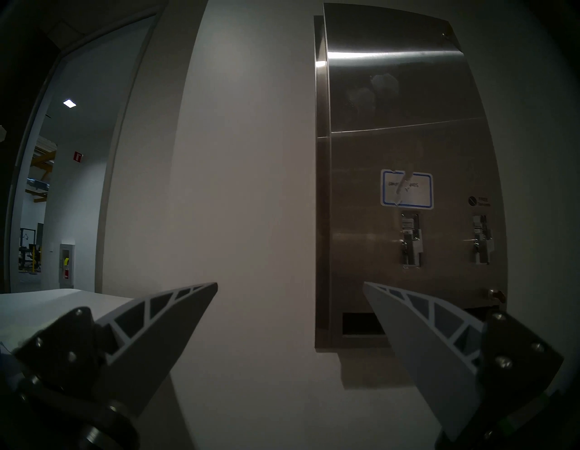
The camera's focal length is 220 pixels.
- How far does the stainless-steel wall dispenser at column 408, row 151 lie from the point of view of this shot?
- 33.6 centimetres.
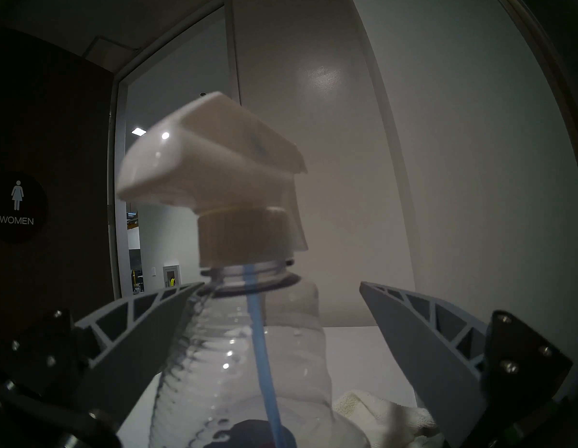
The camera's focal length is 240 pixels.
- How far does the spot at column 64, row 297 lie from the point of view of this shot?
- 83.8 centimetres.
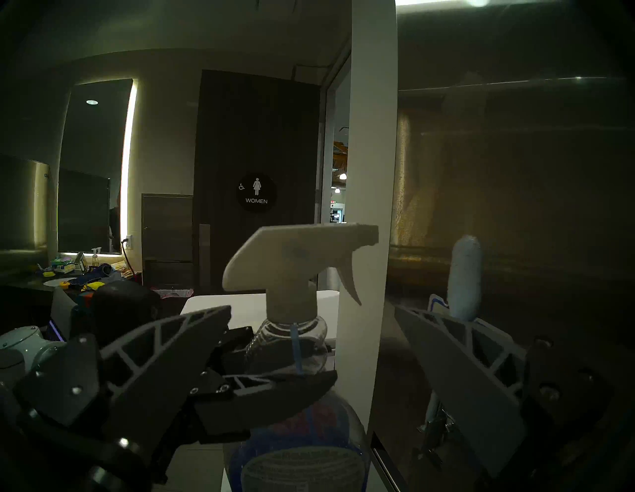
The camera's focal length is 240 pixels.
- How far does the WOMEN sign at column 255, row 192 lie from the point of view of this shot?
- 177.7 centimetres.
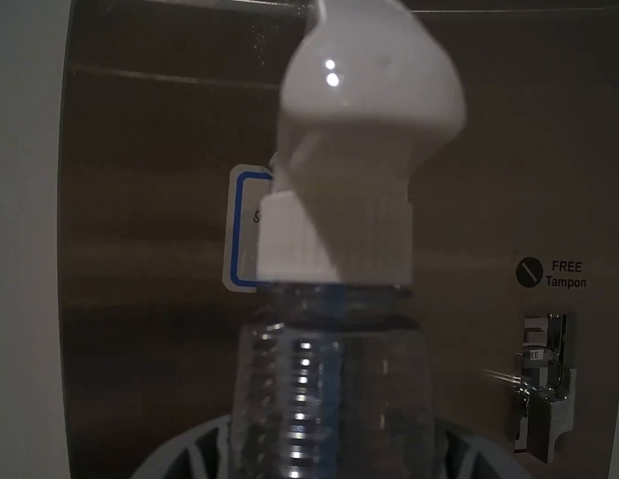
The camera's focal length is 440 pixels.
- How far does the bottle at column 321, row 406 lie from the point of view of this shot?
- 7.8 centimetres.
